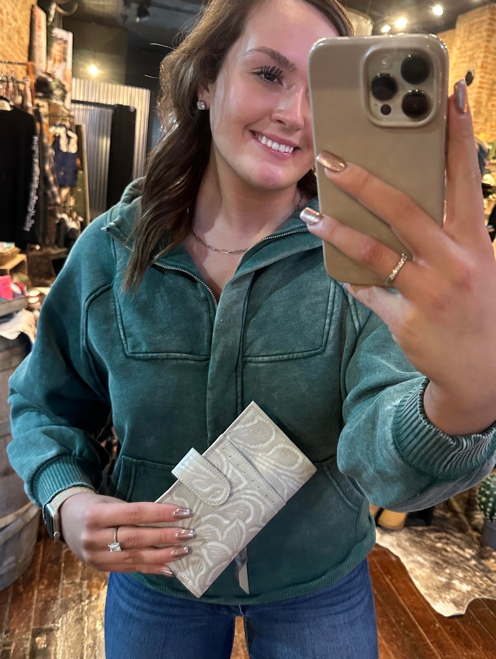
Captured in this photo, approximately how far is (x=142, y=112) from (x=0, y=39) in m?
2.85

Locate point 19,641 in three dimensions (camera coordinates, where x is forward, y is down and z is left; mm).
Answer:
(1818, 1025, 751)

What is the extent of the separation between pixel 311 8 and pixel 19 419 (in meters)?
0.81

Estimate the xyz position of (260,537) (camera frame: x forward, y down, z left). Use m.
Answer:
(0.86, 0.33, -0.02)

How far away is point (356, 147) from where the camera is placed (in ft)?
1.37

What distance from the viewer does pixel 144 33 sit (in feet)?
30.8

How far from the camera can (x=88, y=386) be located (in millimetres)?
980

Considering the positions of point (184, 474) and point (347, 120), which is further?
point (184, 474)

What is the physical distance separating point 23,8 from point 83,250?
4619 mm

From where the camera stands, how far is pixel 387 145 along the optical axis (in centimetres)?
41

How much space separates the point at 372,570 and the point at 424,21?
686 cm

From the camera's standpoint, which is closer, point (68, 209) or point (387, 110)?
point (387, 110)

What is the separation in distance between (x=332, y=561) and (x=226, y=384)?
35cm

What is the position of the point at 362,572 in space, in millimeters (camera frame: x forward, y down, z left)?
(937, 422, -200)

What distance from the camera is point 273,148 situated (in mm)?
769

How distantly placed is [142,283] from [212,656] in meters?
0.63

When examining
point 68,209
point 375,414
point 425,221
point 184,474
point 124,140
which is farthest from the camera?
point 124,140

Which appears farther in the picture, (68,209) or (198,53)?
(68,209)

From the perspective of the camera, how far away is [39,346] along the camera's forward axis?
930mm

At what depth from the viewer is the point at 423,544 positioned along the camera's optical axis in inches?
95.7

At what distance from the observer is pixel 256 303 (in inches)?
31.7

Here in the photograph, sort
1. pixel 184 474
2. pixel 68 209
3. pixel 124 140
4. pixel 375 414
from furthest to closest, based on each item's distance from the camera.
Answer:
pixel 124 140
pixel 68 209
pixel 184 474
pixel 375 414

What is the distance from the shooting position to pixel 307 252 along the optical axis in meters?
0.81
